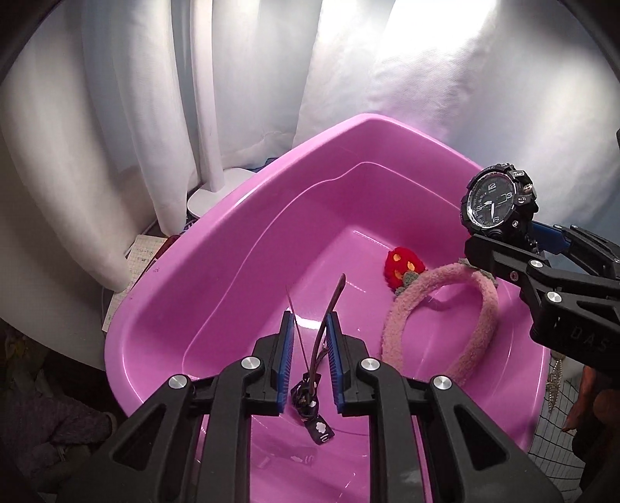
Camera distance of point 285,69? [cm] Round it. 32 cm
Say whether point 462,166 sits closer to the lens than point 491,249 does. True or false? false
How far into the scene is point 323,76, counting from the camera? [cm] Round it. 27 cm
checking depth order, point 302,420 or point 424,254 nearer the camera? point 302,420
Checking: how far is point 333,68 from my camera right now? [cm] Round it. 26 cm
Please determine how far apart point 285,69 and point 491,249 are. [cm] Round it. 41 cm
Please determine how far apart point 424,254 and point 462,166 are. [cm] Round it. 16 cm
